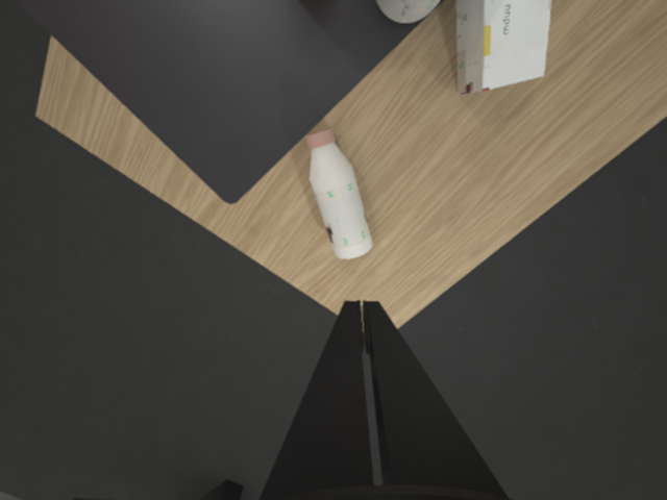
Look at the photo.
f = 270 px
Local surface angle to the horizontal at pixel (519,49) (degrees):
0
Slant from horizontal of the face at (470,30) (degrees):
90
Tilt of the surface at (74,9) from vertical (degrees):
90
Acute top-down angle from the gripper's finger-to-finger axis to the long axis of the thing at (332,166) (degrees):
73
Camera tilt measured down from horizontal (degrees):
62
